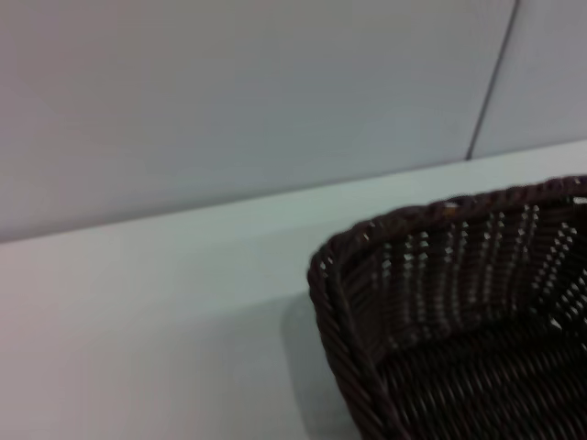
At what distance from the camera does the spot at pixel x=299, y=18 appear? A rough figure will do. roughly 0.41 meters
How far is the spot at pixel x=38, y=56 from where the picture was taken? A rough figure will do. roughly 0.37 meters
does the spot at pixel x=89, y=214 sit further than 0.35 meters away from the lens yep
